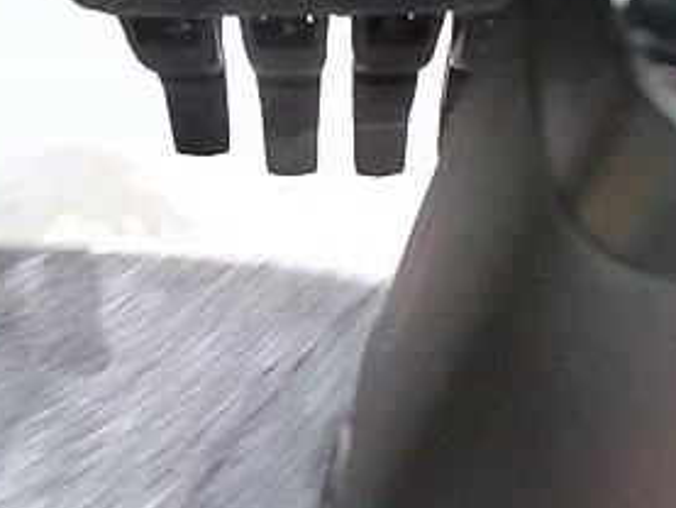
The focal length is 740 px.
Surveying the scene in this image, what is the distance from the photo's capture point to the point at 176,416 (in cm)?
52.4

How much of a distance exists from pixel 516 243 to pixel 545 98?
1.2 centimetres

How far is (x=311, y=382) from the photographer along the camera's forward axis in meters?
0.58

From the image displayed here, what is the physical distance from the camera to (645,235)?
5.1cm

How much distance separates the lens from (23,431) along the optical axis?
47.4 cm

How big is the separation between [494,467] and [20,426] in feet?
1.53

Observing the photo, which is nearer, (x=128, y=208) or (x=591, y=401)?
(x=591, y=401)

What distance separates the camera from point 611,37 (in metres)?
0.05

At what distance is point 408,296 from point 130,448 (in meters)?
0.47

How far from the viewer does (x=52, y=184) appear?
0.51m

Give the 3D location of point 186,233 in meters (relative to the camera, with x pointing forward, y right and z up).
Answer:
(0.549, -0.113, 0.015)

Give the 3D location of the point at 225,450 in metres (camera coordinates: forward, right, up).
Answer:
(0.538, -0.080, -0.140)

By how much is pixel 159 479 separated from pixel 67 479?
61 mm

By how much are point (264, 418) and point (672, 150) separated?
1.745 ft

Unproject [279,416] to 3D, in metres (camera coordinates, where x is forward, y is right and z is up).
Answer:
(0.564, -0.044, -0.122)

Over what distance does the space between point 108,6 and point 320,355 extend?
0.52m

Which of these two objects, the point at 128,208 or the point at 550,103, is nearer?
the point at 550,103

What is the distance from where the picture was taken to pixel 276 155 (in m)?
0.18

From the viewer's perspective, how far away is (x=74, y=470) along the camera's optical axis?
0.48 metres

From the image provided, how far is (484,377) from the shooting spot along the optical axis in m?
0.07
